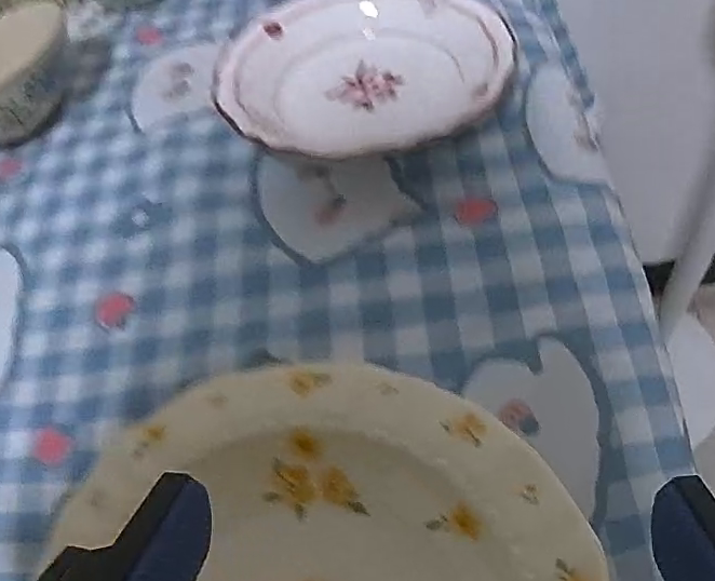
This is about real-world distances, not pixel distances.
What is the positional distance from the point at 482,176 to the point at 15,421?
0.276 m

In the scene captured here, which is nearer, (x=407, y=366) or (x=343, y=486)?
(x=343, y=486)

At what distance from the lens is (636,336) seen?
27.7cm

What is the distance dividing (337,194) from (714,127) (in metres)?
0.655

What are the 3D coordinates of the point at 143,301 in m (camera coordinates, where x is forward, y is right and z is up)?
(0.336, -0.112, -0.005)

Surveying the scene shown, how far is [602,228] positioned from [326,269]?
13.7 centimetres

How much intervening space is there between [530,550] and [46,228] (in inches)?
13.17

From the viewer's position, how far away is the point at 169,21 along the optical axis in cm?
49.9

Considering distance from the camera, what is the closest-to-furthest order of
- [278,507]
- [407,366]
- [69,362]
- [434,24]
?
[278,507], [407,366], [69,362], [434,24]

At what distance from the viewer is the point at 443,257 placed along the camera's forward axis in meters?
0.318

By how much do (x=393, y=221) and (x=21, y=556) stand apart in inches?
9.74

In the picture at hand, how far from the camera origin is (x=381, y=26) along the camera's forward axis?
0.421 m

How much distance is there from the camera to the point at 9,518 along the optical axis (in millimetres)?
276

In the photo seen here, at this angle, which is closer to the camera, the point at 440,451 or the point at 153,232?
the point at 440,451

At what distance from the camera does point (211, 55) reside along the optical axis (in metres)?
0.456

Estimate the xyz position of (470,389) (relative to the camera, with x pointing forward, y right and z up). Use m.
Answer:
(0.276, 0.047, -0.042)

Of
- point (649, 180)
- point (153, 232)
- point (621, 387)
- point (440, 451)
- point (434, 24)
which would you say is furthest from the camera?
point (649, 180)

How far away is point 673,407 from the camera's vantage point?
0.839 ft

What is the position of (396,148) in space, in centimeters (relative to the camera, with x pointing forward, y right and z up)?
(32.3, 1.9, 7.0)

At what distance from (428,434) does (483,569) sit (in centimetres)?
5.0

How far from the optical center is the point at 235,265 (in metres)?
0.336

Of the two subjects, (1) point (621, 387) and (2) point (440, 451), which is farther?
(1) point (621, 387)

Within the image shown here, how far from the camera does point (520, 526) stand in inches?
7.83
